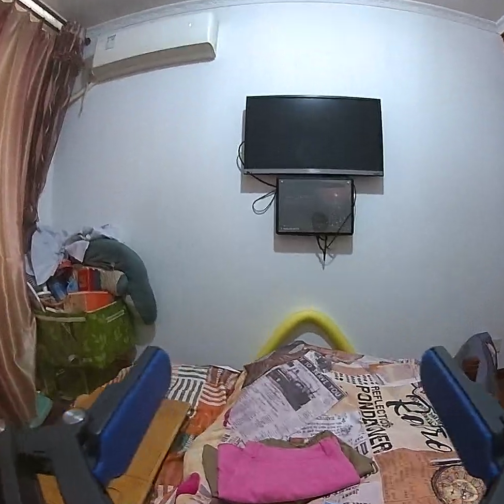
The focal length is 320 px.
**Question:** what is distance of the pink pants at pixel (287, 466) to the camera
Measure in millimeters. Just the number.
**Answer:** 522

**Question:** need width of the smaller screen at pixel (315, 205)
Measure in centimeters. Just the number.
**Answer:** 38.9

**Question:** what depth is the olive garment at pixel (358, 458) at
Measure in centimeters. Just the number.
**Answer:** 53.7

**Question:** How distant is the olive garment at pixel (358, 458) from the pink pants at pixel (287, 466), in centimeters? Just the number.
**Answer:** 14.3

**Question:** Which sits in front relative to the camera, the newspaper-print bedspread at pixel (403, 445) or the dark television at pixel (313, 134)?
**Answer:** newspaper-print bedspread

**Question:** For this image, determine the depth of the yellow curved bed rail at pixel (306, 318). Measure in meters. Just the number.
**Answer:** 1.683

